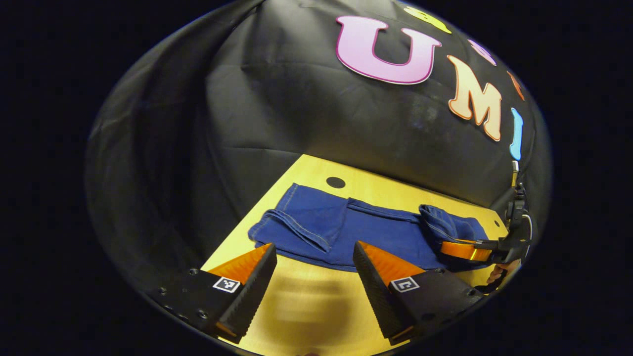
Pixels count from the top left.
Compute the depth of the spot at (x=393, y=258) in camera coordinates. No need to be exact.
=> It's 0.10 m away.
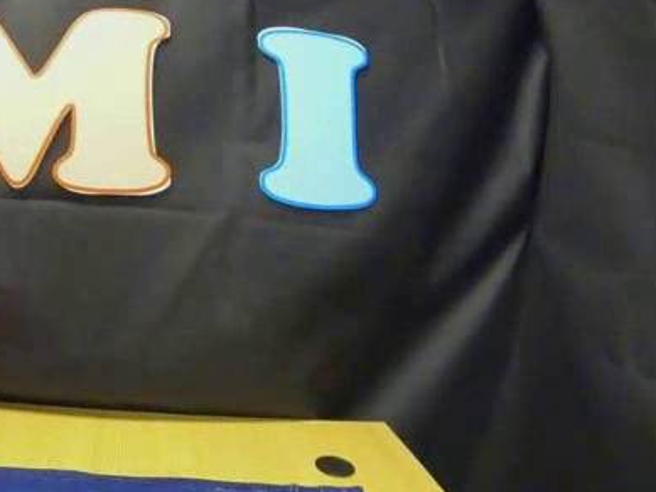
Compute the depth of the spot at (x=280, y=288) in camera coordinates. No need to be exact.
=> It's 0.79 m away.
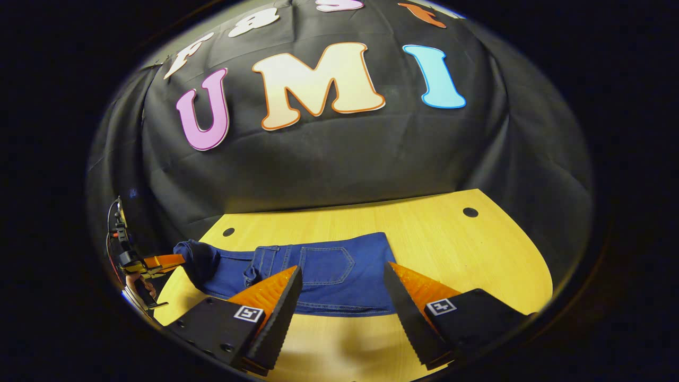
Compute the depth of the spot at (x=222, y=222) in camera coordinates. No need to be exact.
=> It's 0.61 m away.
